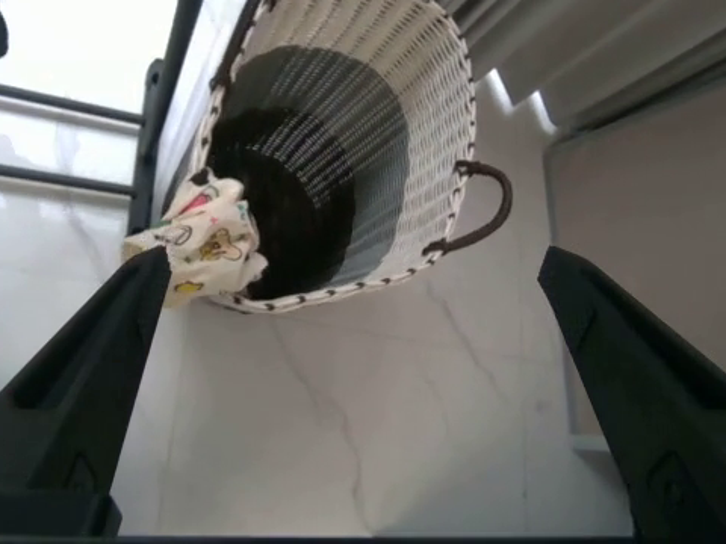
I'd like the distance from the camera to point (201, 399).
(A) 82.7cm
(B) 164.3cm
A
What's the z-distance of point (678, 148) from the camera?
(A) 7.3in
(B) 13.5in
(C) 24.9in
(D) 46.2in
D
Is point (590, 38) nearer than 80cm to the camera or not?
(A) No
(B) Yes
A
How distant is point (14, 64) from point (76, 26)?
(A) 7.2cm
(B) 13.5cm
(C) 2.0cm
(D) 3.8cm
B
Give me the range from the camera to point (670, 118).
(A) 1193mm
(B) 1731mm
A
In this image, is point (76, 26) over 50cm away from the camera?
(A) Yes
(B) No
A
